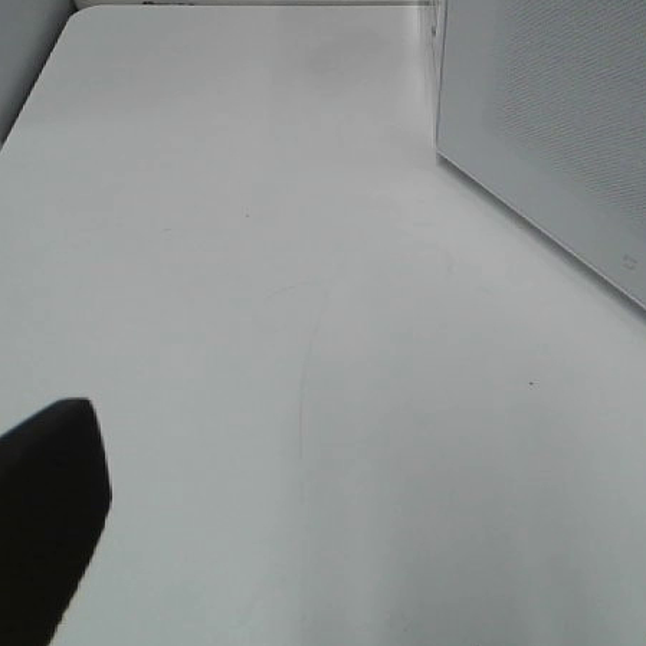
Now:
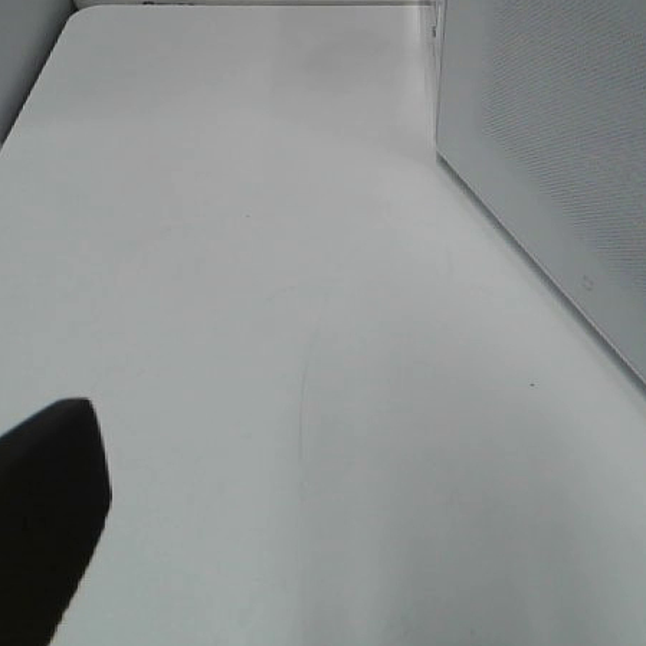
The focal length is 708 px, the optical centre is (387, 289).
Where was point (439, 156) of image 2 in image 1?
[440, 156]
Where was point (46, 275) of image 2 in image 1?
[47, 275]
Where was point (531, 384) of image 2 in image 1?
[531, 384]
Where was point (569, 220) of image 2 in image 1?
[569, 220]
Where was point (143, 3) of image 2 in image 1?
[143, 3]
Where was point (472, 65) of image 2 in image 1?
[472, 65]
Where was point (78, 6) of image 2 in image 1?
[78, 6]
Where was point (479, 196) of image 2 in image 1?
[479, 196]
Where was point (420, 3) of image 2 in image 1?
[420, 3]
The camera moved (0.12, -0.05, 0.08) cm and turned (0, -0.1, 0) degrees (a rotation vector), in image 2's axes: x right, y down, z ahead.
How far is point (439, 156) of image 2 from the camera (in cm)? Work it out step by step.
In image 1: (440, 156)
Lens distortion: small
With the camera's turn undone = (440, 156) rotated by (0, 0.1, 0) degrees = (441, 156)
Shift in x = 441 − 439 = 2 px, too small to triangulate
Depth by eye ≈ 55.6 cm
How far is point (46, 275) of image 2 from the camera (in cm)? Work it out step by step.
In image 1: (47, 275)
Lens distortion: small
With the camera's turn undone = (47, 275) rotated by (0, 0.1, 0) degrees = (49, 275)
Shift in x = 49 − 46 = 3 px, too small to triangulate
Depth by eye ≈ 47.9 cm
